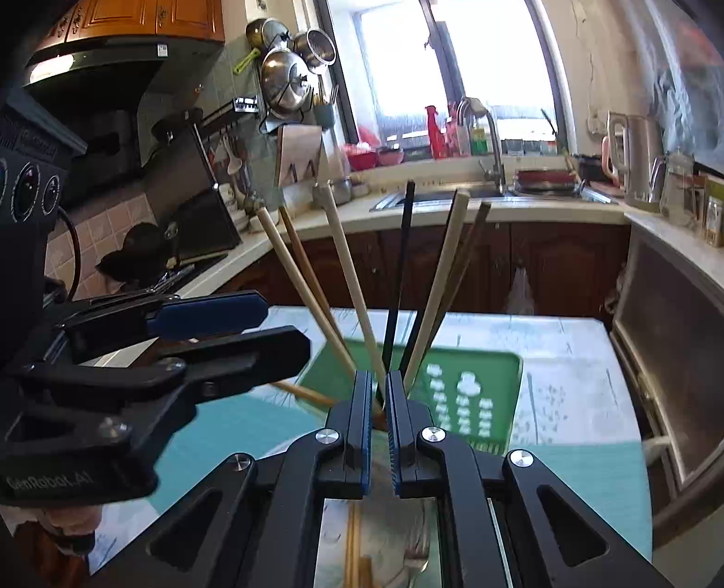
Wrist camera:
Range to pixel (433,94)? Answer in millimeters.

1112

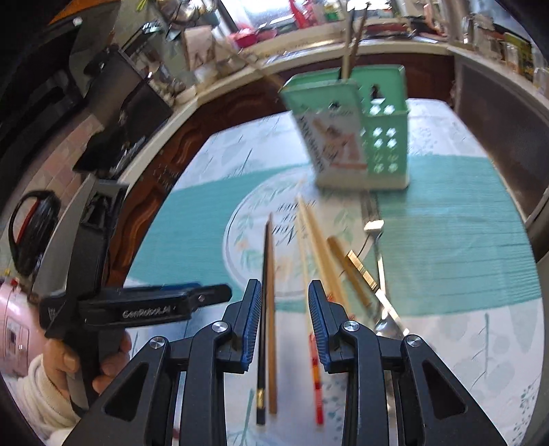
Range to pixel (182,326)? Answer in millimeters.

215

